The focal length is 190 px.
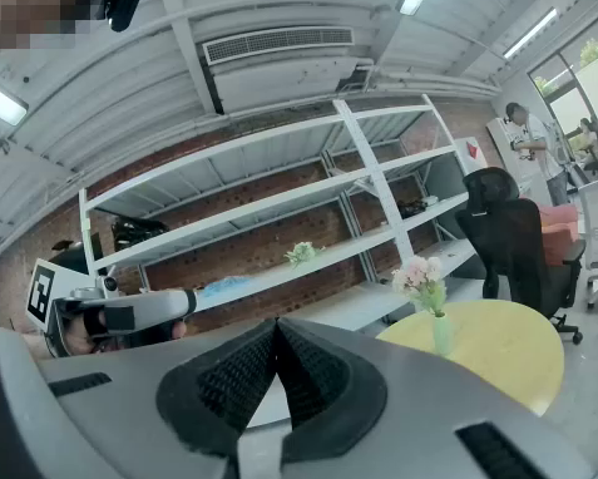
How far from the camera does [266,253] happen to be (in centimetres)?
166.7

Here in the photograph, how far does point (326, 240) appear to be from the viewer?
1754 mm

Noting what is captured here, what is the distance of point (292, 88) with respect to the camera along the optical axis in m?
1.54

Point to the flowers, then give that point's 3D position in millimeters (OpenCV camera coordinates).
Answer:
(420, 277), at (327, 105, 469)

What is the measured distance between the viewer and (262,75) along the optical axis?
4.168 ft

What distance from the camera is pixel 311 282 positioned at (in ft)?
5.64

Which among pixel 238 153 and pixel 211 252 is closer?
pixel 238 153

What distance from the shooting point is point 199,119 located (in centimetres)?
149.7

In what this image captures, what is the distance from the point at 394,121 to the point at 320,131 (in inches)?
31.04

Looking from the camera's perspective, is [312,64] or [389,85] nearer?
[312,64]

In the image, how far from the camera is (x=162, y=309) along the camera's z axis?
134mm

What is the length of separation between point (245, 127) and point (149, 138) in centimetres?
98.3

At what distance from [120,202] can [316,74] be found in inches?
79.80

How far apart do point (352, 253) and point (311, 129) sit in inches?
34.66

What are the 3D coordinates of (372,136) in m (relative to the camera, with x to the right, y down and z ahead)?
(0.746, -1.006, 1.677)

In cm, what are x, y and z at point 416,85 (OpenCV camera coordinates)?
(161.8, -199.0, 188.2)

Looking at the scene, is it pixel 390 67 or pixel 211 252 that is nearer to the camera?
pixel 211 252

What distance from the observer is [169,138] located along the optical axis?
4.794ft
